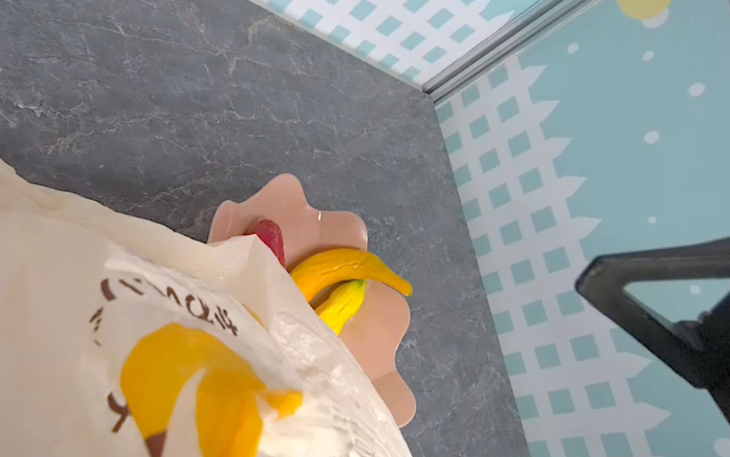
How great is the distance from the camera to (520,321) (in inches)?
34.04

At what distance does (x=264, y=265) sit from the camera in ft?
0.859

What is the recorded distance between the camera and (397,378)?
21.67 inches

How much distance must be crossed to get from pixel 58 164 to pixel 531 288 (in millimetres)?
692

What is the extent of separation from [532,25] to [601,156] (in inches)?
8.64

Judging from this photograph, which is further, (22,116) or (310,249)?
(310,249)

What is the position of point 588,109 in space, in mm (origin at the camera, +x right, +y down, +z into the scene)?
(297, -152, 859)

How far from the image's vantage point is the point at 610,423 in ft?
2.527

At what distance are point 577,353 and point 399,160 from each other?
347 mm

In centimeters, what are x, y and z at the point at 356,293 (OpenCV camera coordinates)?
(-1.2, 6.1, 53.1)

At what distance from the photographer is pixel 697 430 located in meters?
0.718

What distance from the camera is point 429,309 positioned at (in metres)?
0.715

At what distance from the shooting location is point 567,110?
876 mm

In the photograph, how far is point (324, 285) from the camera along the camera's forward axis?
52.1 cm

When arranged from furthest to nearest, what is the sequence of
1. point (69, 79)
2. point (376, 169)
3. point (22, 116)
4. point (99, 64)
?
1. point (376, 169)
2. point (99, 64)
3. point (69, 79)
4. point (22, 116)

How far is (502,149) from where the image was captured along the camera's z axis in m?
0.930

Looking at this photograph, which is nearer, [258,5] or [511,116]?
[258,5]

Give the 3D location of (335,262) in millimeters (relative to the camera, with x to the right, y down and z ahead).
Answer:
(-32, 32, 517)

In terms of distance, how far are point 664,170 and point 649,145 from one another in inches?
1.39

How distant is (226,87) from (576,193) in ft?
1.730

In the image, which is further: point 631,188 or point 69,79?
point 631,188

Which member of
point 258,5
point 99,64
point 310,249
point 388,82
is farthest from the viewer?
point 388,82

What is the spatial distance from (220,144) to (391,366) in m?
0.271
